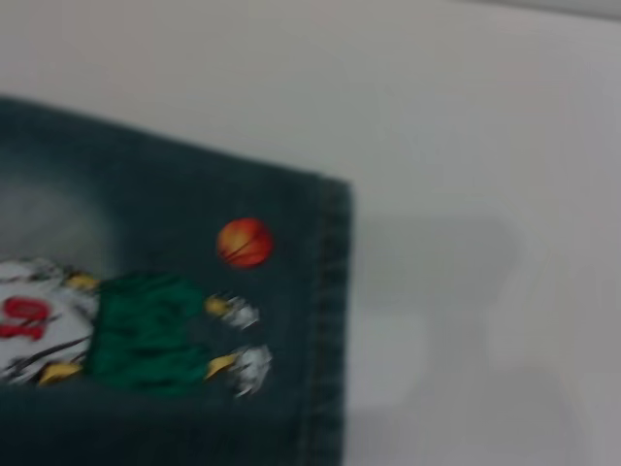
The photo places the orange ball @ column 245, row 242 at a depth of 31.4 cm.
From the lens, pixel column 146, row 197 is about 31.6 cm away.
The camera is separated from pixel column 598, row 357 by 31.9 cm.
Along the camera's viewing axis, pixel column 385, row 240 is 33.0 cm out.
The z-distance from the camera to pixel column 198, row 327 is 29.2 cm.
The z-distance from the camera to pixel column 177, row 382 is 28.0 cm.
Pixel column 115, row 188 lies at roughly 31.6 cm from the camera.
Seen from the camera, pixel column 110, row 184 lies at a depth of 31.6 cm.
